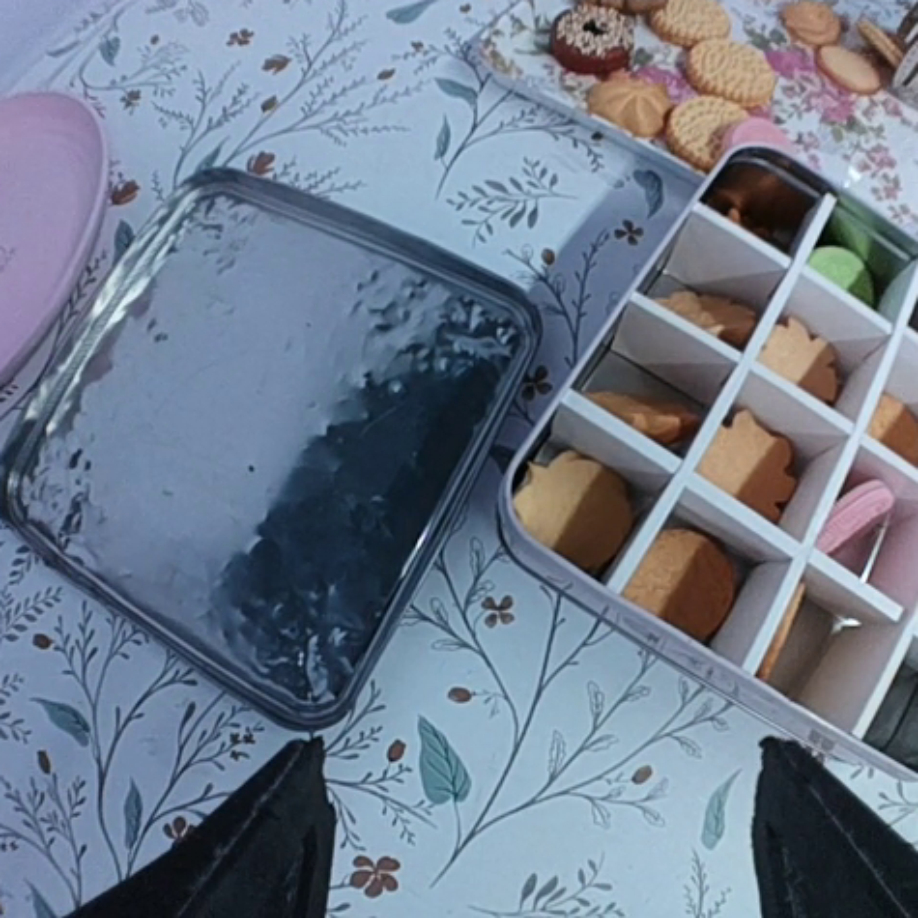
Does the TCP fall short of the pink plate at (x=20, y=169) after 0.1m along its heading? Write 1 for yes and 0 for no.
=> 1
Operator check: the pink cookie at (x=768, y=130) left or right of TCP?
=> Right.
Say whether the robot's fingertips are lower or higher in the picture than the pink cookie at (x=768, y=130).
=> Lower.
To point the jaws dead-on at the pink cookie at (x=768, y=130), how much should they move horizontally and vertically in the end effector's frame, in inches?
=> Right by 4.1in; up by 4.1in.
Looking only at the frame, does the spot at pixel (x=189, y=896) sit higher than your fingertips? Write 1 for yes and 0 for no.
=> 0.
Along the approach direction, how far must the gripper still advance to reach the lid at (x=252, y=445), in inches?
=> 5.8in.
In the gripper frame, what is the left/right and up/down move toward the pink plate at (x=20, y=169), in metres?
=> Left by 0.285m; up by 0.112m.
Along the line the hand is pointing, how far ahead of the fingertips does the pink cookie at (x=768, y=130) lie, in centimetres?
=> 24.6cm.
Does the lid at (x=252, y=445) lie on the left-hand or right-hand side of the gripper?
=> Left.
